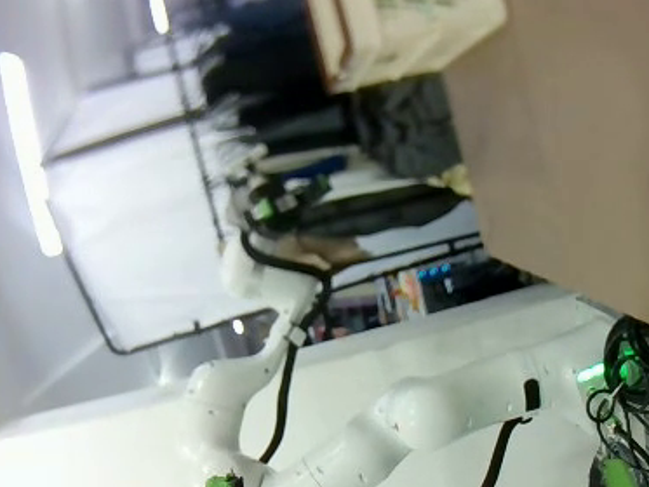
[request] Can you estimate how far the surface at (474, 44) is from the surface at (84, 91)?
[reply] About 1.81 m apart.
[request] Along the viewing direction, how far away is the surface at (474, 44)?
[reply] It's roughly 0.88 m from the lens.
[request] depth from camera for the surface at (84, 91)
[reply] That's 2.25 m.
[request] Any idea how far the surface at (533, 352) is from the surface at (159, 291)?
[reply] 1.77 m
[request] How far is the surface at (63, 176) from where the picture was taken?
[reply] It's about 2.28 m away.
